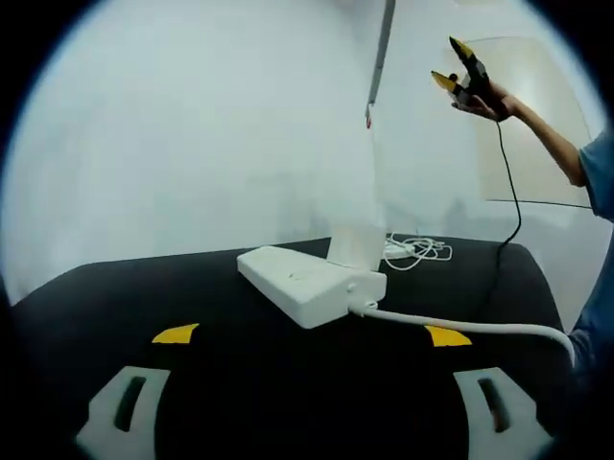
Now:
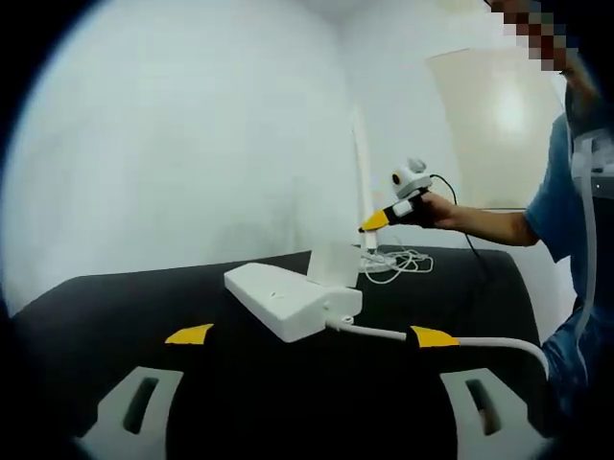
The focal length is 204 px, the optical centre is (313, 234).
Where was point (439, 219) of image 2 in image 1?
moved
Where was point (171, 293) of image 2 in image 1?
[180, 278]
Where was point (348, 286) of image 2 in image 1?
[371, 269]
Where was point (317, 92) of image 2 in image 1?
[330, 79]
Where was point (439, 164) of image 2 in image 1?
[455, 153]
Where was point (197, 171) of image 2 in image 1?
[209, 155]
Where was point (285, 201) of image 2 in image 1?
[299, 187]
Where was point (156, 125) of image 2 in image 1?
[167, 110]
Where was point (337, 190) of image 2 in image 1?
[352, 177]
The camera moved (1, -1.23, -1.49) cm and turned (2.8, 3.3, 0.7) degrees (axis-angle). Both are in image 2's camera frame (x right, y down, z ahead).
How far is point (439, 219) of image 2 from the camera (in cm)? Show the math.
Match in image 1: it moved, so can't triangulate
Estimated depth ≈ 35.0 cm
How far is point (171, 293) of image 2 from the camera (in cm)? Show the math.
Match in image 1: (180, 278)
Lens distortion: too large to triangulate
Estimated depth ≈ 26.9 cm
